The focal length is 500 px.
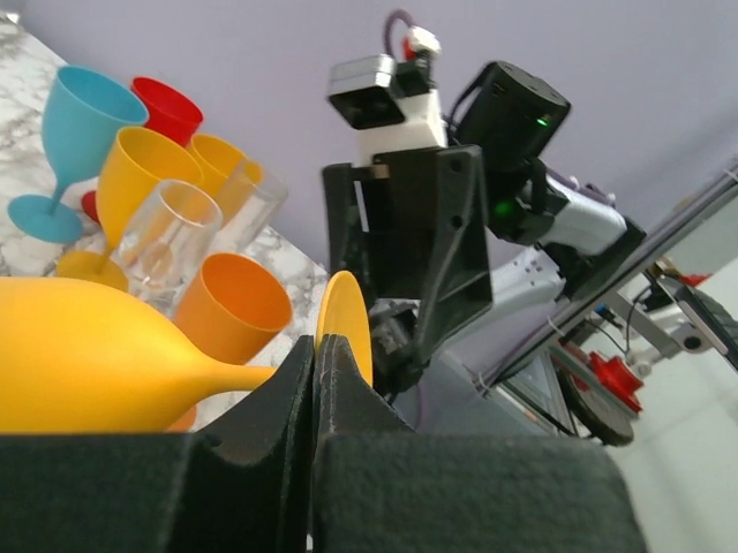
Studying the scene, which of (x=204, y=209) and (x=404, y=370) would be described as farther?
(x=404, y=370)

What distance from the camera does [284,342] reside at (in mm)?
654

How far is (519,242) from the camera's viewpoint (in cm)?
43.0

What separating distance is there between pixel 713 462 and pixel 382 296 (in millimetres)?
2664

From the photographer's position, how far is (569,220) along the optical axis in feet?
1.668

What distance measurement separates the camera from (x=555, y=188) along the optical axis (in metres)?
0.450

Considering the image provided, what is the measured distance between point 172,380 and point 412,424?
592mm

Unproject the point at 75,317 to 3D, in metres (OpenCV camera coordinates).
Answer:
(-0.101, 0.014, 0.165)

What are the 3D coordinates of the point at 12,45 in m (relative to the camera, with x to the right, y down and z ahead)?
(-0.541, -0.351, 0.725)

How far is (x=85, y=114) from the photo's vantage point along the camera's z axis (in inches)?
17.10

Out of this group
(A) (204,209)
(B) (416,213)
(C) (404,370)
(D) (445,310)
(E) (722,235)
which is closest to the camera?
(D) (445,310)

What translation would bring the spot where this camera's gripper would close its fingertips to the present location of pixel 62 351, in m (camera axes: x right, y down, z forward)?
(-0.085, 0.004, 0.009)

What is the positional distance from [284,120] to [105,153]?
39.9 centimetres

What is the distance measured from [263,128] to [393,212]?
1.886 ft

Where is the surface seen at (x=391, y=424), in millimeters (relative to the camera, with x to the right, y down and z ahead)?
(4, 24, 82)

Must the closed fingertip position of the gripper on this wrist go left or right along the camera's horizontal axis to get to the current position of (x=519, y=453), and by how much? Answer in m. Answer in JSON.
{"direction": "right", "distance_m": 0.025}

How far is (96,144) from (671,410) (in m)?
3.055

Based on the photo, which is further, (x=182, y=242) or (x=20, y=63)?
(x=20, y=63)

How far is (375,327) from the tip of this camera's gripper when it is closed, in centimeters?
43.6

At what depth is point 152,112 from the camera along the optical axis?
0.517 m

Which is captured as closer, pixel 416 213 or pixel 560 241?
pixel 416 213

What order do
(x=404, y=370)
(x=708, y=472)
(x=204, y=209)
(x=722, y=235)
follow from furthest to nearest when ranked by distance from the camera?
(x=722, y=235) > (x=708, y=472) > (x=404, y=370) > (x=204, y=209)

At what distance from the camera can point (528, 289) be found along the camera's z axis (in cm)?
61.8

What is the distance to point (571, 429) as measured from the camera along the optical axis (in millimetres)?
1103

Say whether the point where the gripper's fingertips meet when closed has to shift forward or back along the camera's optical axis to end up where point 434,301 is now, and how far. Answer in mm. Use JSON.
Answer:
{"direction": "forward", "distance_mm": 126}

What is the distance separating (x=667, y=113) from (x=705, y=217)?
0.160 metres

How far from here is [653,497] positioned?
2444mm
